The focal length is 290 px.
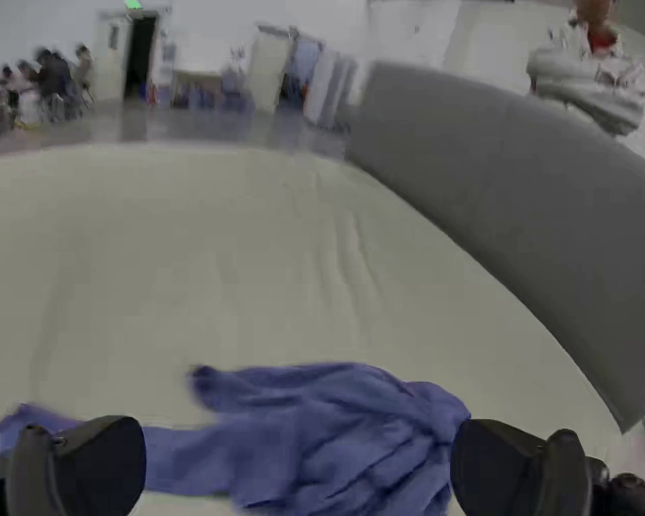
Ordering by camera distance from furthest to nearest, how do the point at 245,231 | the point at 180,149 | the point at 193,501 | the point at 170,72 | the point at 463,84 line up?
the point at 170,72 > the point at 180,149 > the point at 463,84 > the point at 245,231 > the point at 193,501

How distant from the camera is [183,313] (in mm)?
354

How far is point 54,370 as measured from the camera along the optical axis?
21.4 cm

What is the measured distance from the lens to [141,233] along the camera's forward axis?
0.47 metres

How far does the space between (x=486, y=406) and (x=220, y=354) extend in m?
0.40

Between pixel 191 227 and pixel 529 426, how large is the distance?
72.4 cm

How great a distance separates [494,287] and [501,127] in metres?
0.45

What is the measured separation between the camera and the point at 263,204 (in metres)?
0.71

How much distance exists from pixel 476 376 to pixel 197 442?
42.9 centimetres

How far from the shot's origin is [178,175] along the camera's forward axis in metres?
0.74

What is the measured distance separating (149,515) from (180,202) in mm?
615

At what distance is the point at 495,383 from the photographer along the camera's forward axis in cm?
41.0

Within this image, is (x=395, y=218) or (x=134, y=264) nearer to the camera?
(x=134, y=264)

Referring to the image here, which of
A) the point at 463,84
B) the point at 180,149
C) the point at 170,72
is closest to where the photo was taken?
the point at 463,84

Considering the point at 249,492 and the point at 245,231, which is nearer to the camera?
the point at 249,492

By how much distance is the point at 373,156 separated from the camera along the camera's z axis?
112.5cm

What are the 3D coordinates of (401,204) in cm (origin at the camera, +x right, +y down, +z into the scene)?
(29.7, -20.2, 104.7)

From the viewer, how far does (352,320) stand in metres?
0.44

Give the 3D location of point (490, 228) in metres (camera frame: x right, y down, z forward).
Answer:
(0.478, -0.092, 0.732)

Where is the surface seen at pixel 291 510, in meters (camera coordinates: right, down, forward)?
(-0.023, 0.213, 0.180)

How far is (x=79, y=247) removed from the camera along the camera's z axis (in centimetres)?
38.7

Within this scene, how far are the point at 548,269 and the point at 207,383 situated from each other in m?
0.78
